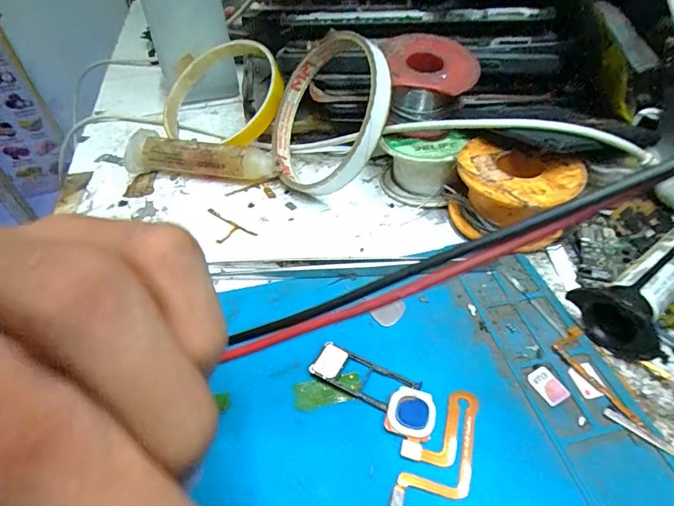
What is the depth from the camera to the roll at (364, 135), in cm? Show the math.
Opposite edges: (359, 34), (306, 194)
Real span parallel to the image plane ≈ 8.8 cm
Apparent span = √((359 − 306)² + (194 − 34)²) = 169 px
Focal length ≈ 430 px
Depth = focal length × real span / apparent span = 430 × 8.8 / 169 = 22.4 cm
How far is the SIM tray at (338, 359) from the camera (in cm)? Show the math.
Opposite edges: (324, 345), (419, 389)
Real span parallel to the image plane ≈ 3.8 cm
Apparent span = √((419 − 324)² + (389 − 345)²) = 105 px
Depth = focal length × real span / apparent span = 430 × 3.8 / 105 = 15.6 cm
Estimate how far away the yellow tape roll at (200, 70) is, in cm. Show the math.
Opposite edges: (167, 94), (283, 93)
Real span parallel to the image plane ≈ 7.4 cm
Apparent span = √((283 − 167)² + (94 − 93)²) = 116 px
Depth = focal length × real span / apparent span = 430 × 7.4 / 116 = 27.4 cm
